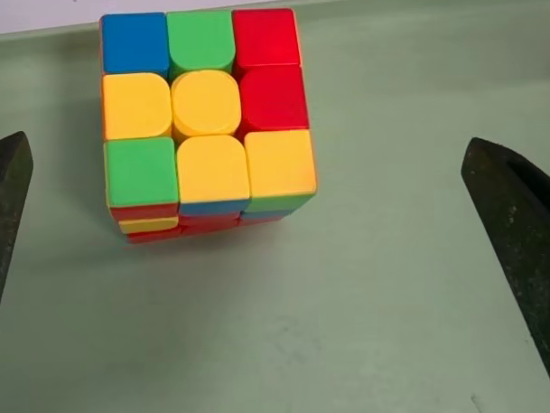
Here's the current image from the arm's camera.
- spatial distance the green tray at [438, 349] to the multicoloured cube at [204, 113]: 11.9 centimetres
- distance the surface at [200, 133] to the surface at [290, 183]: 2.7 centimetres
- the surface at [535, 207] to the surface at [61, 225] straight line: 14.8 centimetres
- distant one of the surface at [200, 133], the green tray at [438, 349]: the green tray at [438, 349]
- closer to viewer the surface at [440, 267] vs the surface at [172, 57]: the surface at [172, 57]
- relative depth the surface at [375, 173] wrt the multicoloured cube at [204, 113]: 6.6 centimetres
